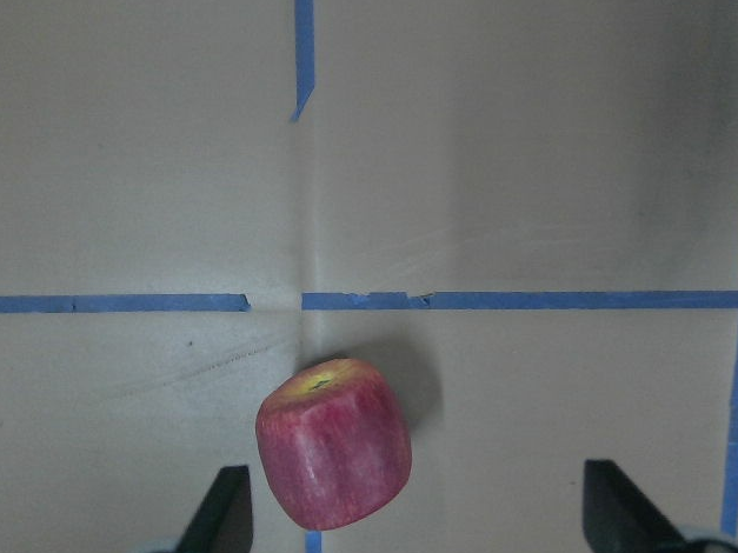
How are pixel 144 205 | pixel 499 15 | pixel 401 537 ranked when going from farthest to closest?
pixel 401 537 → pixel 144 205 → pixel 499 15

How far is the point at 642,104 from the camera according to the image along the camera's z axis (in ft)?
0.946

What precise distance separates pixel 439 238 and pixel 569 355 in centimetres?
9.9

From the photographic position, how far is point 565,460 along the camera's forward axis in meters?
0.316

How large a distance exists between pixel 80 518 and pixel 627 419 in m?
0.331

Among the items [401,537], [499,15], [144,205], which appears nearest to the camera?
[499,15]

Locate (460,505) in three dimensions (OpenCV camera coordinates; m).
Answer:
(0.054, 0.135, 0.322)

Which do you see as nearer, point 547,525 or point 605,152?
point 605,152

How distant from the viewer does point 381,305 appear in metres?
0.308

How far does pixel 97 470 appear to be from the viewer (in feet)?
1.077

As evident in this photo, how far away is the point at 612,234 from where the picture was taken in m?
0.298

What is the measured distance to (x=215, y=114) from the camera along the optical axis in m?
0.297

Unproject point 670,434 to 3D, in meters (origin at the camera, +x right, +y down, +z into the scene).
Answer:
(0.173, 0.091, 0.312)

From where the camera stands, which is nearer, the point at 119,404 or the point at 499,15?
the point at 499,15

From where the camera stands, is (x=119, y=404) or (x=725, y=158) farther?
(x=119, y=404)

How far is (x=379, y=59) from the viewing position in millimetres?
290

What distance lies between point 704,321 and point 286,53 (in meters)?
0.272

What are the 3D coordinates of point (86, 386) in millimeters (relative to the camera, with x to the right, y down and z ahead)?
(-165, 64, 321)

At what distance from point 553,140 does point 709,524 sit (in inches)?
9.55

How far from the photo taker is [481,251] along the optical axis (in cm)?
30.2

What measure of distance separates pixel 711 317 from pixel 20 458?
1.347 ft

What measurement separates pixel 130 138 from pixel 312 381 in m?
0.166

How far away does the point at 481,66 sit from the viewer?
0.289 metres
